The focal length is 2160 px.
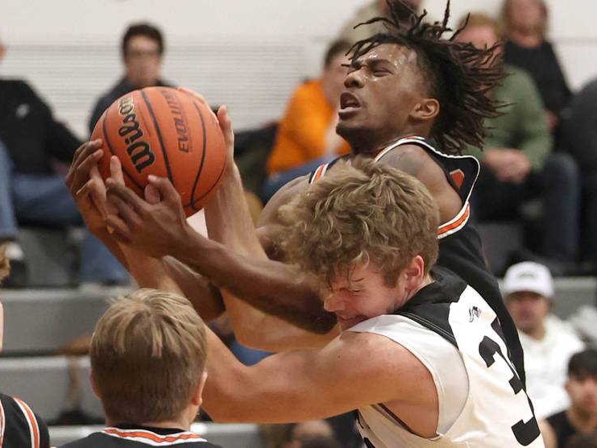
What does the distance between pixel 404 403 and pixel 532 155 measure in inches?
362

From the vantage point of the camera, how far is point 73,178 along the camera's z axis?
538 centimetres

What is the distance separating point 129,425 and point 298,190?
2.16 meters

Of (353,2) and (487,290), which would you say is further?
(353,2)

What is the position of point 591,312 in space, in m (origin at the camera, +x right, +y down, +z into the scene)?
(1.85, 0.56, 13.59)

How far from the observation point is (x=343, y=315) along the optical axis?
516cm

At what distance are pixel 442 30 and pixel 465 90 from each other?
186mm

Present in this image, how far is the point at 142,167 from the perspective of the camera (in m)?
5.28

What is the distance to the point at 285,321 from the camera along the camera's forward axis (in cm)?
573

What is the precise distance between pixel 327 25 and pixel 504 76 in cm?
868

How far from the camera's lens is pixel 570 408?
37.7 ft

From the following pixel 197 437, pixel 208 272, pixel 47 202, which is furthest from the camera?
pixel 47 202

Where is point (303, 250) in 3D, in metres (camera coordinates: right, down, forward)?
(0.01, 0.06, 4.98)

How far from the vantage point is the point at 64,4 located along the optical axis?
14.4 metres

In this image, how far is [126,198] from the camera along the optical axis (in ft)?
16.7

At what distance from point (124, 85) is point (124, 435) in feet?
28.1

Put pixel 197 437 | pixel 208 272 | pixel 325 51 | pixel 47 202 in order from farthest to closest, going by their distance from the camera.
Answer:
pixel 325 51 → pixel 47 202 → pixel 208 272 → pixel 197 437

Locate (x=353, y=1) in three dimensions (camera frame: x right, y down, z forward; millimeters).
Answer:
(384, -1563, 15153)

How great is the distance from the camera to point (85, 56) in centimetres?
1447

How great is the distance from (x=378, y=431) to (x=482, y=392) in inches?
12.6

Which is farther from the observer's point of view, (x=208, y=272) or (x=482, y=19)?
(x=482, y=19)

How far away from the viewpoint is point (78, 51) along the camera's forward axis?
14.5 metres
